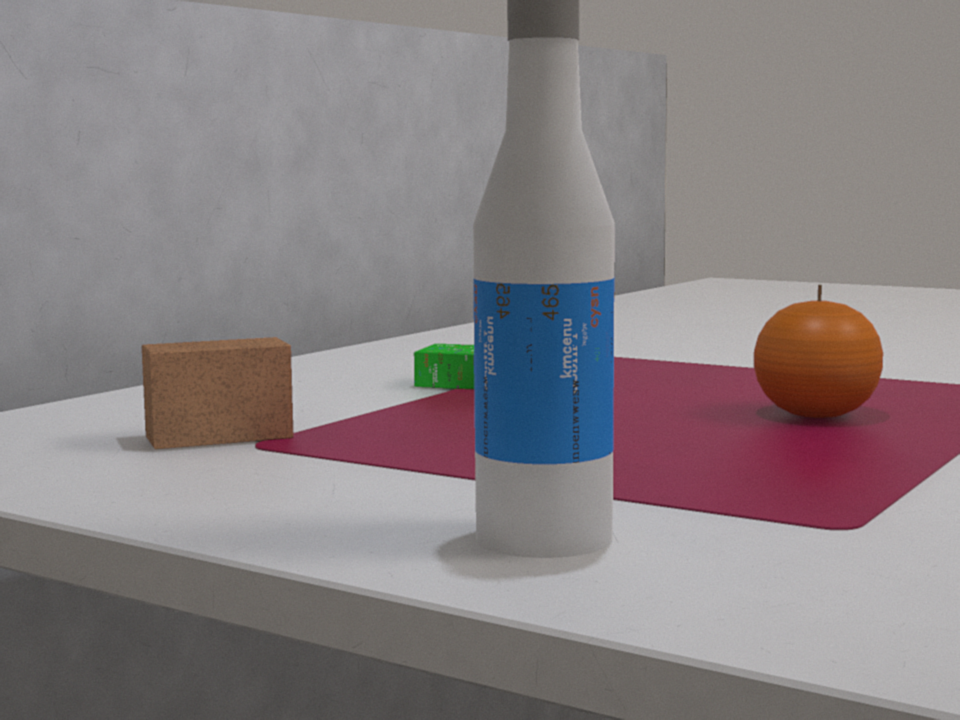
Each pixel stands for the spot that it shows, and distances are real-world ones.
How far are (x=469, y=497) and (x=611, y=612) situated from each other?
182 mm

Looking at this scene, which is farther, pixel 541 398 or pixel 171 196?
pixel 171 196

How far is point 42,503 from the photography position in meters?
0.683

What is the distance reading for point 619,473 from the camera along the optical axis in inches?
28.73

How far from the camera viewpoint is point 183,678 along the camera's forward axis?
118.8 centimetres

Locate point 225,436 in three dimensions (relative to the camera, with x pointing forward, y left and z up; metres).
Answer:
(0.811, 0.148, -0.044)

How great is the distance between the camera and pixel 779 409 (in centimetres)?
90.3

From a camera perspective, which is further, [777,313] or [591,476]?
[777,313]

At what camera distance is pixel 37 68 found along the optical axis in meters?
1.017

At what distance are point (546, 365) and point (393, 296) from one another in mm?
828

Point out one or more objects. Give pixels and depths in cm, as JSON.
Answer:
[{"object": "bottle", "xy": [543, 309], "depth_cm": 56.9}]

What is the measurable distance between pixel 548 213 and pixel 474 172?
0.938m

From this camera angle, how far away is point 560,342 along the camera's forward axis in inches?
22.52

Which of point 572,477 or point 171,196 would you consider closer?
point 572,477

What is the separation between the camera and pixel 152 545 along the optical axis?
0.611 meters

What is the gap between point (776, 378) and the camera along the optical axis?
2.796ft

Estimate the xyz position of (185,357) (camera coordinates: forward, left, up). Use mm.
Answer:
(796, 168, 1)

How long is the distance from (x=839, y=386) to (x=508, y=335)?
0.334m
